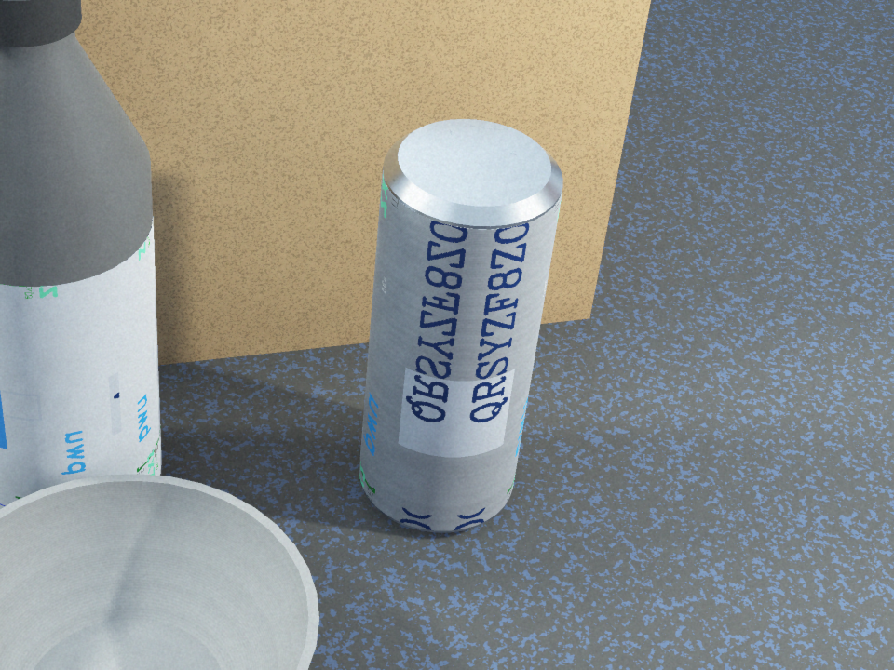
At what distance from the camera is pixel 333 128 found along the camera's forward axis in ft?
1.757

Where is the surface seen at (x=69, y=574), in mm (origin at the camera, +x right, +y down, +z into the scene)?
(-115, 73, 483)

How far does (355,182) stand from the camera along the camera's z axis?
21.75 inches

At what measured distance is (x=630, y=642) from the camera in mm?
503

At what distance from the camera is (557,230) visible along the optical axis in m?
0.591

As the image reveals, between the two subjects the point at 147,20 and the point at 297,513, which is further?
the point at 297,513

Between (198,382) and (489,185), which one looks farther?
(198,382)

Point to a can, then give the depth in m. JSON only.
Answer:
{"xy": [455, 320], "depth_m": 0.467}

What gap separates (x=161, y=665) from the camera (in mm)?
474

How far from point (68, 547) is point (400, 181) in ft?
0.496

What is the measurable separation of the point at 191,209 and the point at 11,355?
11.2 cm

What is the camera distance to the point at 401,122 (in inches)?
21.31

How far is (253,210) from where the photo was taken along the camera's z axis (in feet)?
1.800

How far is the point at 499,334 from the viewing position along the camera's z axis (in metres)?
0.474

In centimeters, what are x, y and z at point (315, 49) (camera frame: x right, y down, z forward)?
(-4.3, -9.2, 51.4)

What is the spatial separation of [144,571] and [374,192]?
15.6 centimetres

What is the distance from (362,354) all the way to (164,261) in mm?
87

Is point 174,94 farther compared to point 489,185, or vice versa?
point 174,94
